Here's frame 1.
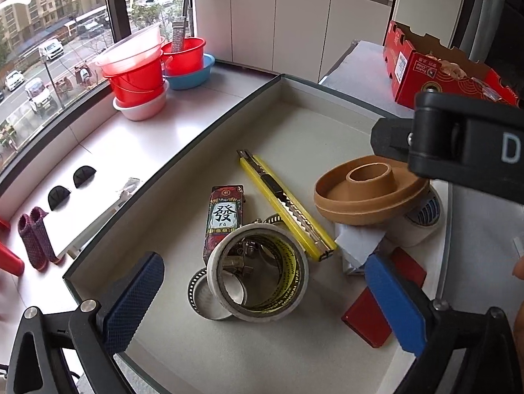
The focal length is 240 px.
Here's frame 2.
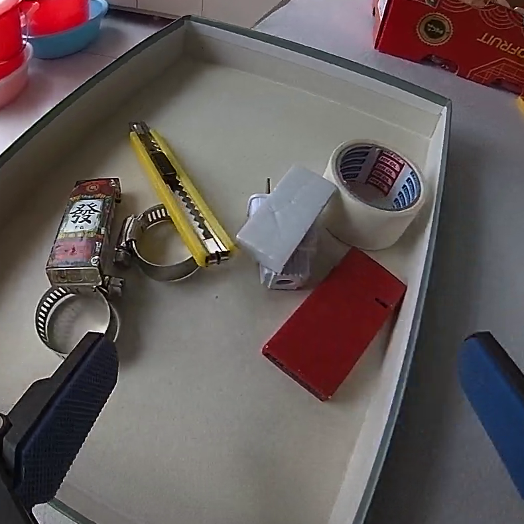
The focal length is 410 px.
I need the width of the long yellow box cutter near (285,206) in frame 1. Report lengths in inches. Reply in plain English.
A gripper closing on the long yellow box cutter near (285,206) in frame 1 needs an opening of about 0.7 inches.

